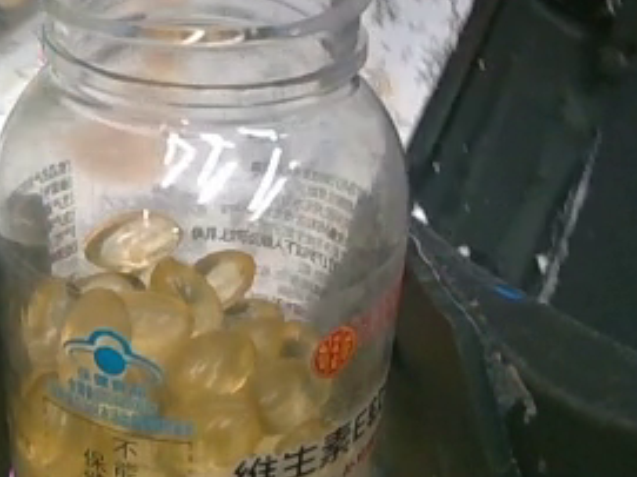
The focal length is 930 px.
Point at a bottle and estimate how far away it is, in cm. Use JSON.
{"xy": [203, 184], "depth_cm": 9.5}
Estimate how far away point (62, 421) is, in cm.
10.4
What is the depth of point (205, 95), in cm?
9.3
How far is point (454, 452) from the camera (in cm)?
8.9
